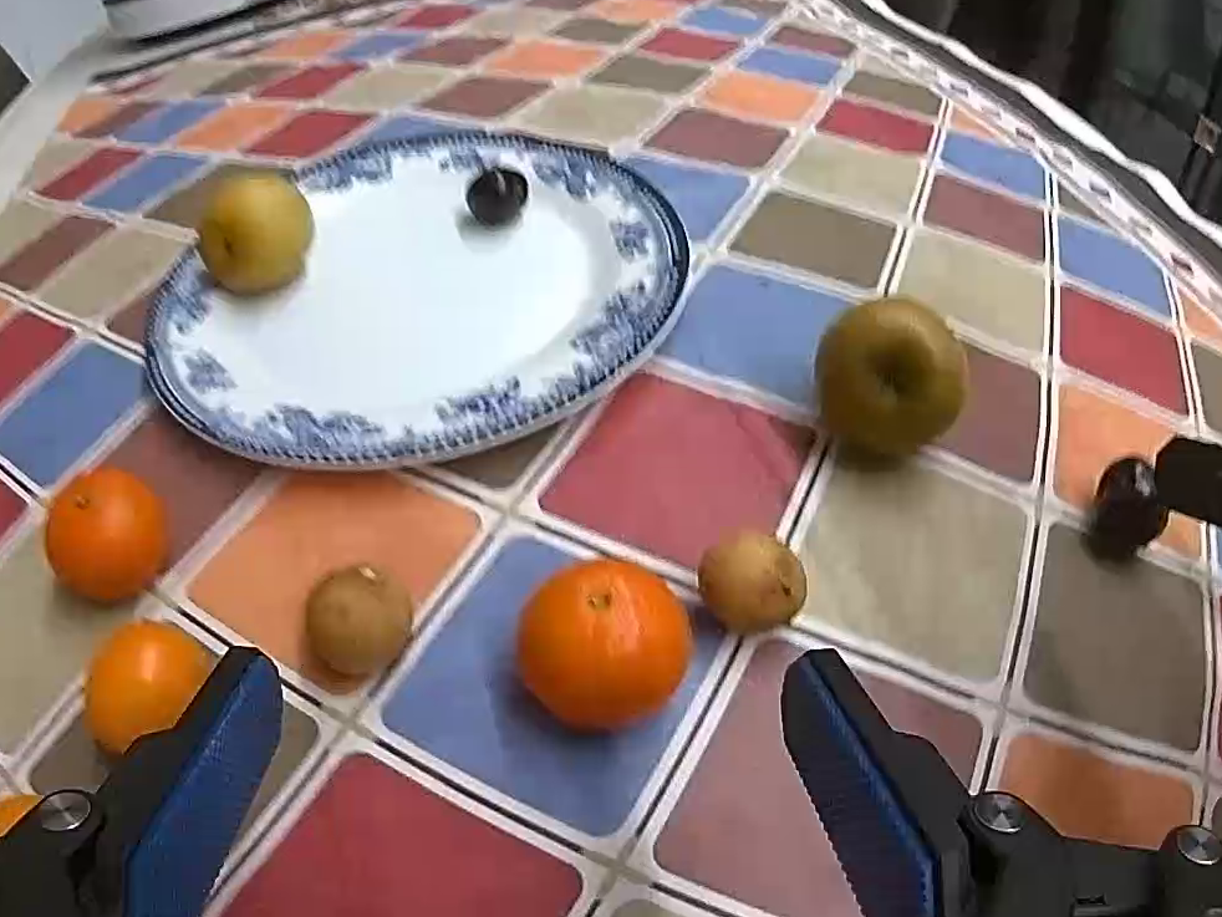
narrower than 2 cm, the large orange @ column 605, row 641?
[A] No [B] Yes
[A] No
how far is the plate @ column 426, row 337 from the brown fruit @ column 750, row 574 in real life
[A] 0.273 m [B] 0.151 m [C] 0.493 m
[B] 0.151 m
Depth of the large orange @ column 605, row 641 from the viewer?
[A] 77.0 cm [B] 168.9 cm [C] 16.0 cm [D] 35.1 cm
[C] 16.0 cm
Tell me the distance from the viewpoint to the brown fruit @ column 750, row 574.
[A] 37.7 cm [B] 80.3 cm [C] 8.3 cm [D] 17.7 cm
[D] 17.7 cm
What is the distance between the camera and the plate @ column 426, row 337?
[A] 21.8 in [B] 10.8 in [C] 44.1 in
[B] 10.8 in
